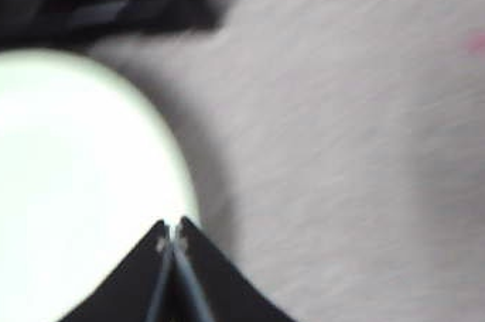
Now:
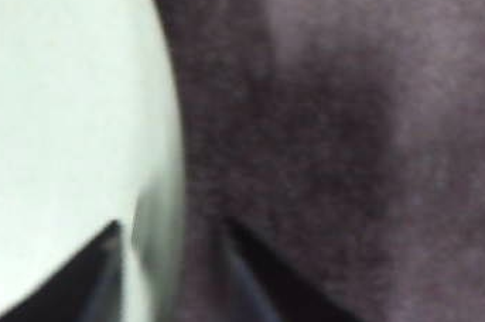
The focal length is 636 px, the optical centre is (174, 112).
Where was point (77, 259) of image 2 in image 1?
on the gripper
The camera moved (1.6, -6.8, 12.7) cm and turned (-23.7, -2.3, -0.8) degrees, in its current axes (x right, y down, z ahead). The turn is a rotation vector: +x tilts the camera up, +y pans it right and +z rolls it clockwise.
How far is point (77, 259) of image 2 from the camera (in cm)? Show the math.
Same point in image 1: it moves with the camera, so can't triangulate
Depth by eye: about 10.9 cm
